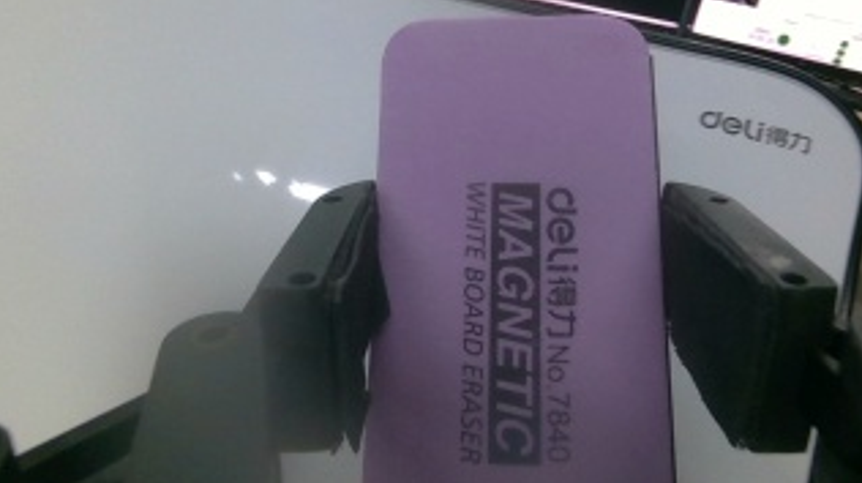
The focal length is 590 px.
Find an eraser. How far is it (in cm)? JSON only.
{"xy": [519, 416], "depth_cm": 9.0}
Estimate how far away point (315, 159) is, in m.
0.177
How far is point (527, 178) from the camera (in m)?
0.095
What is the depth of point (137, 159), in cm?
18.5
